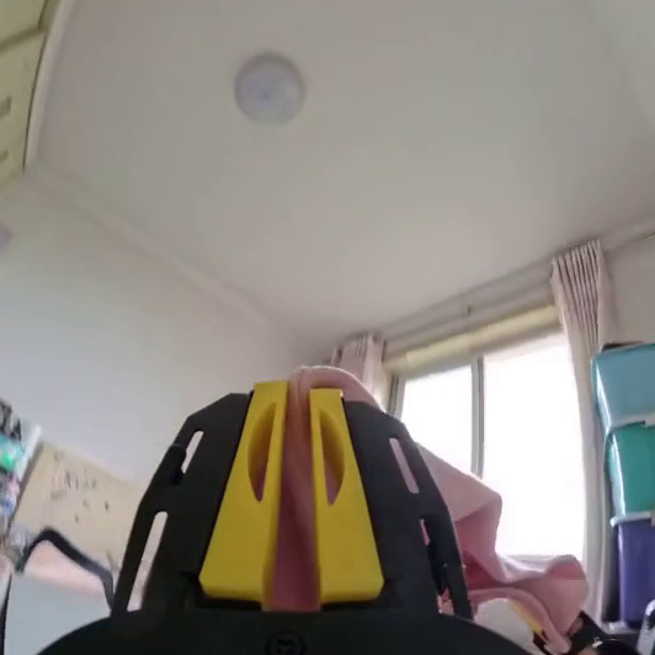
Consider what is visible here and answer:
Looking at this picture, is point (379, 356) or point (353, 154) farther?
point (379, 356)

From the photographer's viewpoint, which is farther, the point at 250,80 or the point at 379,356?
the point at 379,356

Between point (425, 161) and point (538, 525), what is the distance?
7.614ft

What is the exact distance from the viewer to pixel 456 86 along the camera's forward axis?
1.683 metres

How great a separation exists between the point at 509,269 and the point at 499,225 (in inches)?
16.29

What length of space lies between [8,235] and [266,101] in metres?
2.279

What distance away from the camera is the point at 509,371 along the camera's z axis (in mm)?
2476

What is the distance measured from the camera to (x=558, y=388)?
6.876ft

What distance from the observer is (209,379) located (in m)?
2.837

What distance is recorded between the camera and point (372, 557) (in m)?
0.061

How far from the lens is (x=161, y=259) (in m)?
2.987

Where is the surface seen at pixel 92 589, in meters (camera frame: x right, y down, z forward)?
(-1.149, 1.260, 1.127)

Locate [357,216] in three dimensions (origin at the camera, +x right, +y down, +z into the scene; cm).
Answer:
(22.8, -82.1, 250.9)

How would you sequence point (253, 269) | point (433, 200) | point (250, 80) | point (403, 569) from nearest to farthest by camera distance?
point (403, 569) → point (250, 80) → point (433, 200) → point (253, 269)

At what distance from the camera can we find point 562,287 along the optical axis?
2167 mm

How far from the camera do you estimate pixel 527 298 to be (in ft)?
8.341

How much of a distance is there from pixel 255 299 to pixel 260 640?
11.217 ft

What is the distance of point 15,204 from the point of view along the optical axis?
2139 millimetres

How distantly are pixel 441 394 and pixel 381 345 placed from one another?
2.452ft

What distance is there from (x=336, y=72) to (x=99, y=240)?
91.79 inches

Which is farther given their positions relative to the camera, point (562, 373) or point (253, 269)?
point (253, 269)

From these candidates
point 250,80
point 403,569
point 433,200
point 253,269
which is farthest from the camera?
point 253,269

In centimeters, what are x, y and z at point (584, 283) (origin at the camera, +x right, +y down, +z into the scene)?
(177.8, -35.3, 205.2)
